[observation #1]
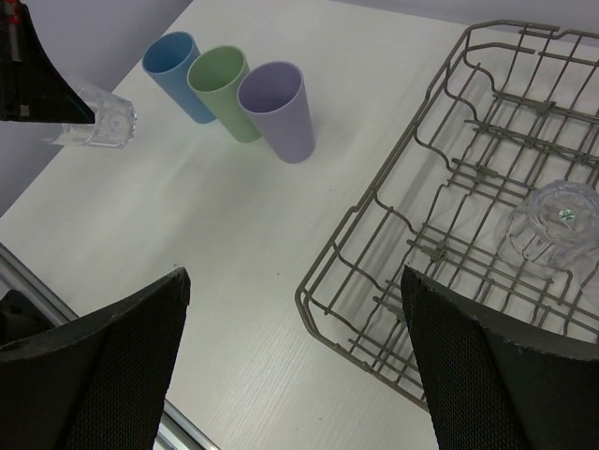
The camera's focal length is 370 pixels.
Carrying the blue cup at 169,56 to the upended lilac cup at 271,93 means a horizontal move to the right in the frame.
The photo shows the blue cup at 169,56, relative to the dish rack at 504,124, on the left.
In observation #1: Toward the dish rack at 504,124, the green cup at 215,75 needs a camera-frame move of 15.7 inches right, 3.4 inches down and 2.1 inches back.
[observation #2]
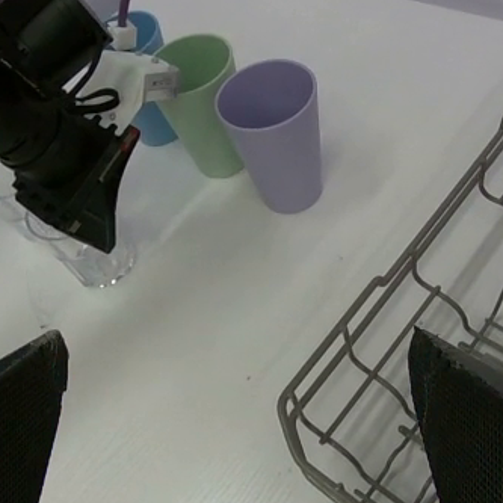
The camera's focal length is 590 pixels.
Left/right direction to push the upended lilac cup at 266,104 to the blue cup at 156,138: left.
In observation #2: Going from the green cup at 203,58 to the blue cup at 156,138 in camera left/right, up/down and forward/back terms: 2.3 inches left, 2.3 inches down and 3.6 inches forward.
